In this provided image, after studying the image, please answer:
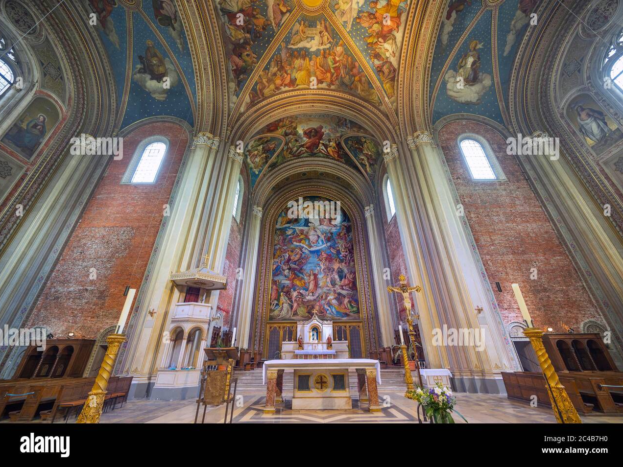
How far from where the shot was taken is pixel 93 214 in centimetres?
990

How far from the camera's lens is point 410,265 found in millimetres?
9807

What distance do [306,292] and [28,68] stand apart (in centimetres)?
1556

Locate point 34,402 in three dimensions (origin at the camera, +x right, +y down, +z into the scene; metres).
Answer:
(-4.70, 2.86, 4.35)

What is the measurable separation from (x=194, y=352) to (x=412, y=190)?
9975 millimetres

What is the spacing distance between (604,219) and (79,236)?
1842 cm

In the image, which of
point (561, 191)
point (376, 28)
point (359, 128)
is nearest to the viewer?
point (561, 191)

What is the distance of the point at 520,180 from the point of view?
35.1 feet

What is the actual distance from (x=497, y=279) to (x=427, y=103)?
330 inches

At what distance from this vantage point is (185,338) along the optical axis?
7606 millimetres

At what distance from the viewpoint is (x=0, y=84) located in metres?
7.49

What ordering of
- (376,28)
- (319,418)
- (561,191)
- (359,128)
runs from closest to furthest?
(319,418) < (561,191) < (376,28) < (359,128)

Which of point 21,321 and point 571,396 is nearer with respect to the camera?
point 571,396

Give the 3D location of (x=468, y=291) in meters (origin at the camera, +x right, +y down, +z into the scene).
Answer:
(5.03, 1.85, 8.08)

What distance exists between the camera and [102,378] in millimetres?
3106

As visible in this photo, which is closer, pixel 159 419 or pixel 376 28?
pixel 159 419

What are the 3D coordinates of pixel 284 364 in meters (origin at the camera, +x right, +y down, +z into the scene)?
(-0.50, 2.45, 4.75)

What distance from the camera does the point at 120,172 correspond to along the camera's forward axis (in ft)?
36.1

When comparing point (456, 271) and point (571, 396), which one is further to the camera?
point (456, 271)

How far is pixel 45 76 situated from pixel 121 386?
10.4 metres

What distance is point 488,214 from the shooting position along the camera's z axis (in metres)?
9.92

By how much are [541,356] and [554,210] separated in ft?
31.3

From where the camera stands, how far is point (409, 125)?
1186cm
